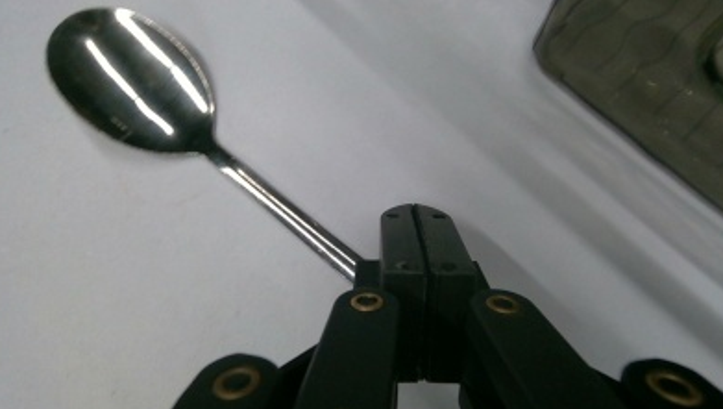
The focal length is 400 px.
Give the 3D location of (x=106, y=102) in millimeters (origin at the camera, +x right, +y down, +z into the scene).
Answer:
(-81, -32, 130)

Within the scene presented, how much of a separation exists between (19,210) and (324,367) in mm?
129

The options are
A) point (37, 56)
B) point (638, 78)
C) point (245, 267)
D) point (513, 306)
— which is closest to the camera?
point (513, 306)

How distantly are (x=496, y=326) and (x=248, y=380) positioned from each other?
3.7 centimetres

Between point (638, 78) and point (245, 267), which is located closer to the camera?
point (638, 78)

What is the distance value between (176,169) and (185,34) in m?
0.05

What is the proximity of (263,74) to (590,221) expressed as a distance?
108 millimetres

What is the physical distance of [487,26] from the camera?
0.13 metres

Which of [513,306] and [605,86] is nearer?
[513,306]

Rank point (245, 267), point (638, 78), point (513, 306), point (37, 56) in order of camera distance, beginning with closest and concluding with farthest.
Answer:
point (513, 306) < point (638, 78) < point (245, 267) < point (37, 56)

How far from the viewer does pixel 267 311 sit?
11.1 centimetres

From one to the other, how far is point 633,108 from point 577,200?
0.089 ft

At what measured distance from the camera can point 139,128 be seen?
128mm

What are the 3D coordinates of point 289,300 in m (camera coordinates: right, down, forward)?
(-0.020, 0.027, 0.111)

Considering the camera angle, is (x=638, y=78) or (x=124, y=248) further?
(x=124, y=248)

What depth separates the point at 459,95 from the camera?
0.12 metres

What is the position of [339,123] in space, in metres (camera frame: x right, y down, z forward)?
(-0.007, -0.025, 0.124)

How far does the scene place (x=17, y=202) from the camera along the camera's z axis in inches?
5.11

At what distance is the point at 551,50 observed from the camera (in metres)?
0.11

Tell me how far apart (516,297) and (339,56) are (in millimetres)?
95

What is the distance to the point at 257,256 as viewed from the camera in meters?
0.12

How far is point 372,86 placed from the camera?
0.13 m

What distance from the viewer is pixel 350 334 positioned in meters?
0.06
